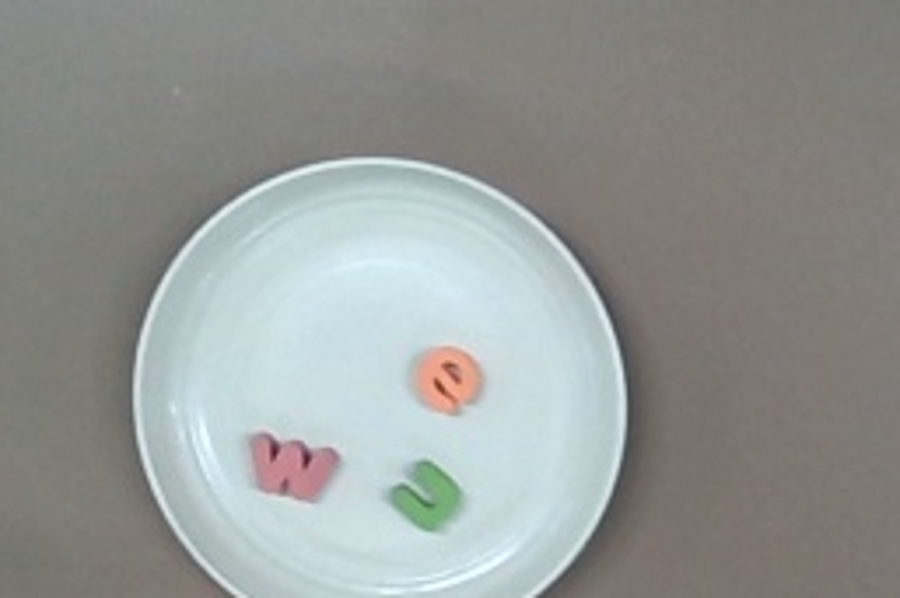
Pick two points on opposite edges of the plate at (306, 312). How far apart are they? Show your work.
Real size ≈ 19.9 cm
Opposite edges: (134, 402), (625, 402)
Size in the image = 625 - 134 = 491 px
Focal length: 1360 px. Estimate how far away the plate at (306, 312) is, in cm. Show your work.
Depth = focal length * real size / size in the image = 1360 * 19.9 / 491 = 55.1 cm
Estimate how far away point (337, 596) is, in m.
0.577
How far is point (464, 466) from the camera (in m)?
0.568
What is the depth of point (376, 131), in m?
0.547
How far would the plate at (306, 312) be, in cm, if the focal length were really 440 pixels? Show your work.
Depth = focal length * real size / size in the image = 440 * 19.9 / 491 = 17.8 cm
